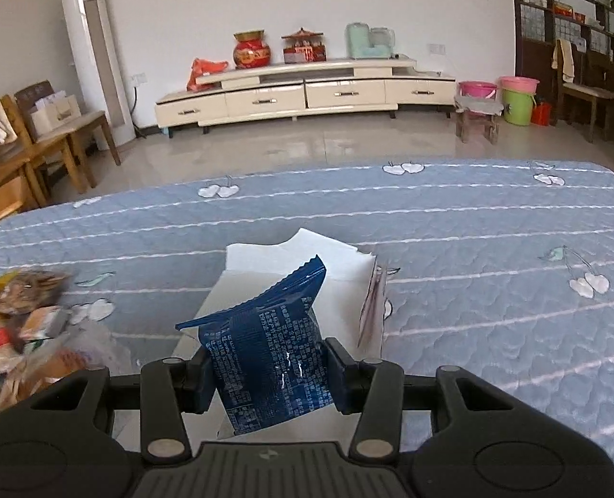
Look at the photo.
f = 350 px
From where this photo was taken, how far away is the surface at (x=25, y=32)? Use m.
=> About 1.83 metres.
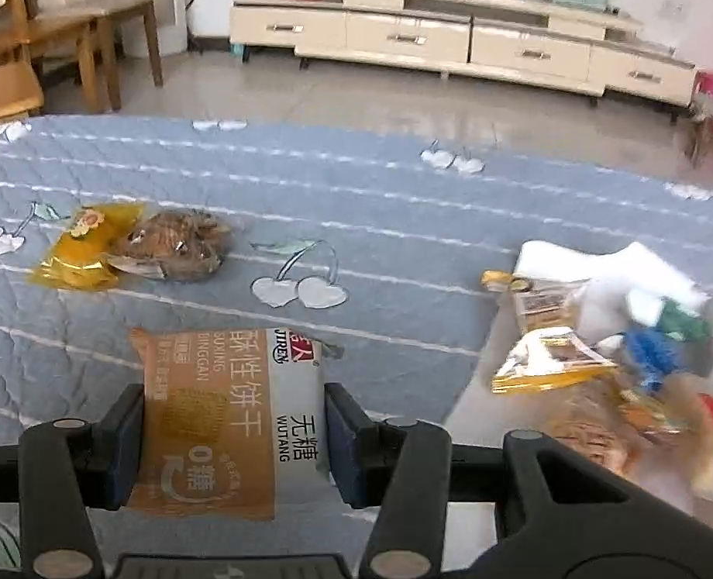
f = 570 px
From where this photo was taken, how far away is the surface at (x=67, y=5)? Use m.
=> About 2.05 metres.
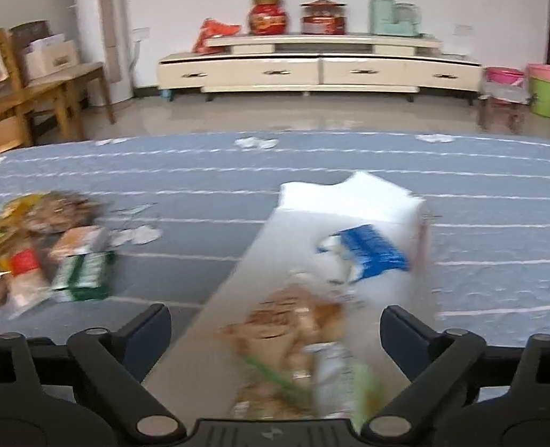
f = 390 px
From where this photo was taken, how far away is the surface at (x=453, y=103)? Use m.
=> About 2.32 metres.
